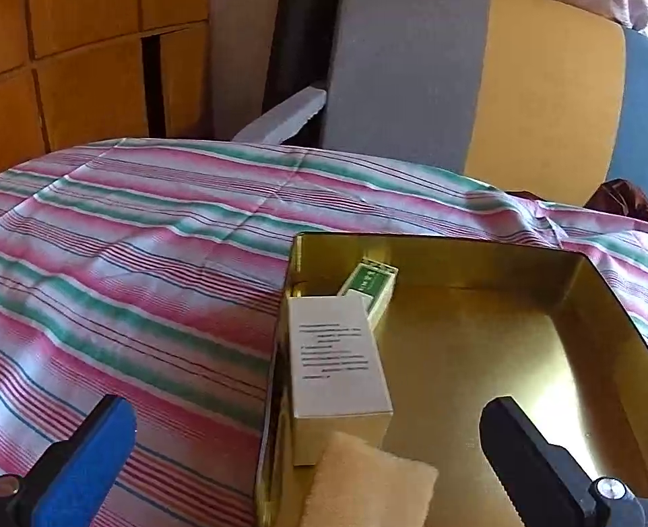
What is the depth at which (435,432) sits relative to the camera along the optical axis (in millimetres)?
248

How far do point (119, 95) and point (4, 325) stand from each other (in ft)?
2.756

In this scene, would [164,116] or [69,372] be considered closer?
[69,372]

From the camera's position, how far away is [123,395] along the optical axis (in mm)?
255

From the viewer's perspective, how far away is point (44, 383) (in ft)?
0.819

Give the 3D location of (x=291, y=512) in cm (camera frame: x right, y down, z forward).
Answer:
(-1.7, 13.8, 20.0)

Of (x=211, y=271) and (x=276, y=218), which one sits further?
(x=276, y=218)

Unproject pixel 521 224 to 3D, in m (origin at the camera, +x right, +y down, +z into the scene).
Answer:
(0.229, -0.047, 0.440)

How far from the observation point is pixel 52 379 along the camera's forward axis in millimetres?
253

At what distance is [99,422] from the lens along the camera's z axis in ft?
0.278

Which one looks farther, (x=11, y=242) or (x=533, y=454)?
(x=11, y=242)

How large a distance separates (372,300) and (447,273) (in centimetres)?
9.5

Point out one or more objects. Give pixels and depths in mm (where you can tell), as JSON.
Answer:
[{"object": "small green-and-white box", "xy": [368, 286]}, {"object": "white printed carton", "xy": [337, 364], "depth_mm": 222}, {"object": "gold rectangular metal tin", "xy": [634, 341], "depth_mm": 256}]

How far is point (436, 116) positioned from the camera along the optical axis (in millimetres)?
949

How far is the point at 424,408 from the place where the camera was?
0.263 metres

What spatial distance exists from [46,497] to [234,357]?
0.785 ft

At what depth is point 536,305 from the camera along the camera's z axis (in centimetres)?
35.4

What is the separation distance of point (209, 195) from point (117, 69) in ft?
2.245
